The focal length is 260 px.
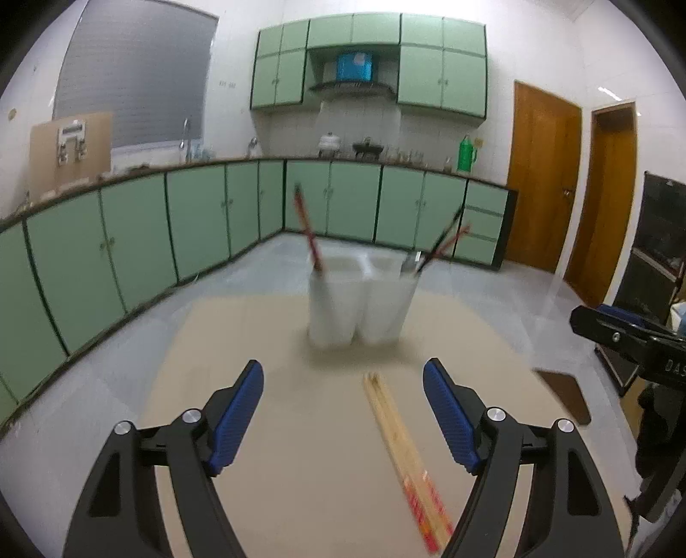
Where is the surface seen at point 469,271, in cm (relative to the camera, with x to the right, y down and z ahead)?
(108.2, -18.1, 205.9)

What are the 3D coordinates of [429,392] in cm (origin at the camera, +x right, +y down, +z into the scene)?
(3.9, 4.4, 10.7)

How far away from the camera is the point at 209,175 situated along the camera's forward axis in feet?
4.69

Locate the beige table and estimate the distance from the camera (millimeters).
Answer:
(279, 429), 251 millimeters

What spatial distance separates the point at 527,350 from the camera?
1.16 meters

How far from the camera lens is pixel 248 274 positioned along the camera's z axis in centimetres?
171.3

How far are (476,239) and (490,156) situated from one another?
0.95 meters

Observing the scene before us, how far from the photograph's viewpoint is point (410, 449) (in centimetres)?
23.7

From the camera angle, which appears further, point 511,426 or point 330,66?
point 330,66

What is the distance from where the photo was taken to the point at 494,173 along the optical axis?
212.5 centimetres

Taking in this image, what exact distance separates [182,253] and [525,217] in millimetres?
3078

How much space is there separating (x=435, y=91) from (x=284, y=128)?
1.74 m

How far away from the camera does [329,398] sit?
0.30 meters

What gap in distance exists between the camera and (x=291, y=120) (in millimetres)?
2501

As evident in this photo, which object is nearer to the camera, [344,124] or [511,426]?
[511,426]

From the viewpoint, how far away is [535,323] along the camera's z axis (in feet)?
4.58

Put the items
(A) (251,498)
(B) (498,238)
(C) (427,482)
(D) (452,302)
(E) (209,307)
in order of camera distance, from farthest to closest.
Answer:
(B) (498,238), (D) (452,302), (E) (209,307), (C) (427,482), (A) (251,498)

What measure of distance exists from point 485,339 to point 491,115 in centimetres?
263.0
